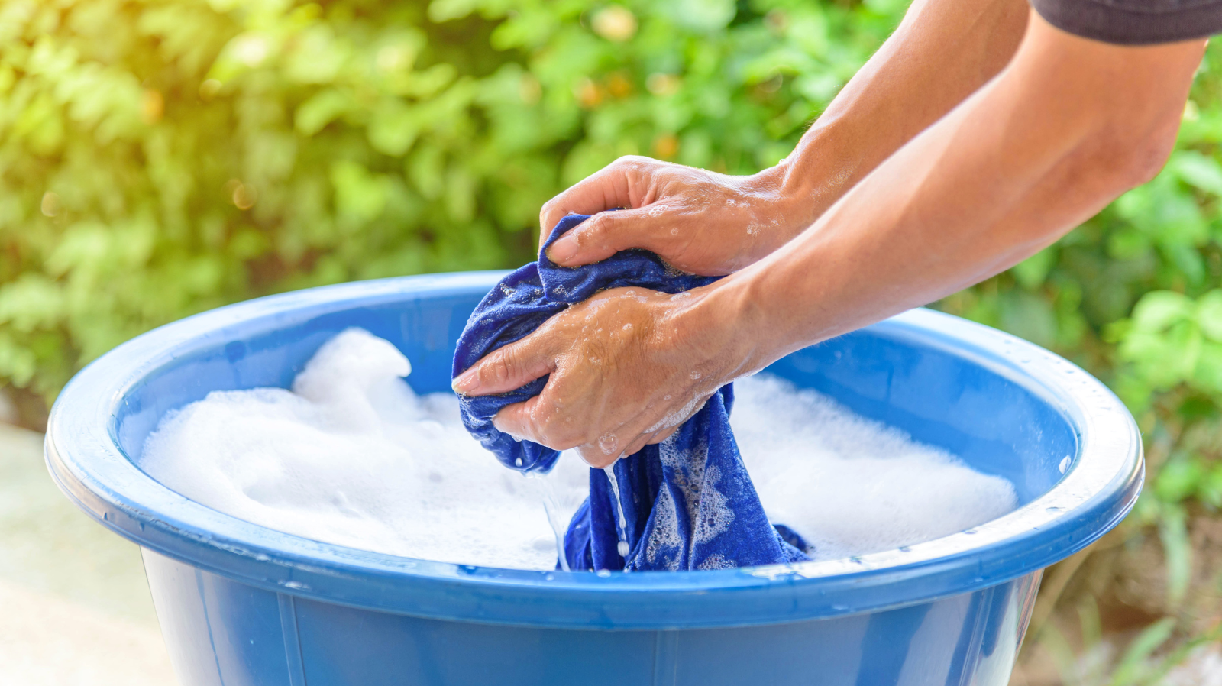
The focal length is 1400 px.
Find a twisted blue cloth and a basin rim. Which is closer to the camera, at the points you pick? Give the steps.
Twisted blue cloth: pixel (651, 480), depth ≈ 95.1 cm
Basin rim: pixel (588, 594), depth ≈ 68.3 cm
Compare the depths: 68.3 < 95.1
Closer to the camera: basin rim
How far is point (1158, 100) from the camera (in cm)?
63.8
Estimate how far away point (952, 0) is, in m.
0.91
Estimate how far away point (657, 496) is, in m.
0.93
